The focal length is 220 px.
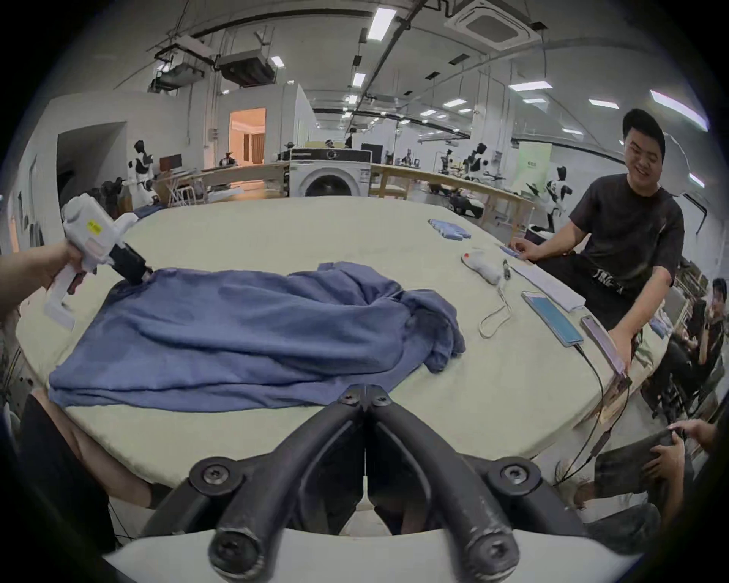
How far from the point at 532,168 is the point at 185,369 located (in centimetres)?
563.9

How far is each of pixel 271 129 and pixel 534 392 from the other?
22.612 feet

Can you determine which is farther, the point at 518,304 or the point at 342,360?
the point at 518,304

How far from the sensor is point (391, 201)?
1.065m

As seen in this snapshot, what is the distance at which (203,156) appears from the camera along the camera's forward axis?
3.879 metres

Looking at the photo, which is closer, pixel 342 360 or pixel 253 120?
pixel 342 360

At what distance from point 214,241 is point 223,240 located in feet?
0.089

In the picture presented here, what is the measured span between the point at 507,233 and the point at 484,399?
163.55 inches

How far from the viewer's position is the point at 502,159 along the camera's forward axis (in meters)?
4.771

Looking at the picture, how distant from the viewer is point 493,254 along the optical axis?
584 mm

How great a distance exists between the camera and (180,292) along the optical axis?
0.272 meters

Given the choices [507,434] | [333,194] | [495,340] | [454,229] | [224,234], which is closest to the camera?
[507,434]

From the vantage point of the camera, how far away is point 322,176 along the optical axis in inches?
55.20

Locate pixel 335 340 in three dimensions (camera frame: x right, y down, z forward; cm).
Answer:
(-3.0, 5.0, 21.9)

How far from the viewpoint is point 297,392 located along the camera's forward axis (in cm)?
18.5

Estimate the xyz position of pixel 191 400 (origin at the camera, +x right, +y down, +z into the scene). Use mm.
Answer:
(-173, 109, 153)

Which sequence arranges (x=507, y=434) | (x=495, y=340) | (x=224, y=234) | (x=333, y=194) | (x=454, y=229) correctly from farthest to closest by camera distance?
(x=333, y=194) > (x=454, y=229) > (x=224, y=234) > (x=495, y=340) > (x=507, y=434)

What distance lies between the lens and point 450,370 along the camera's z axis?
231 mm

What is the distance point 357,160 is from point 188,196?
400.0cm

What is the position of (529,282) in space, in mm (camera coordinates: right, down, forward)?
(422, -24, 447)

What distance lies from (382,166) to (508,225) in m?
3.776

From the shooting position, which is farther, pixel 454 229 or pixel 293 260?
pixel 454 229

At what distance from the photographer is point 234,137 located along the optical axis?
457.9cm
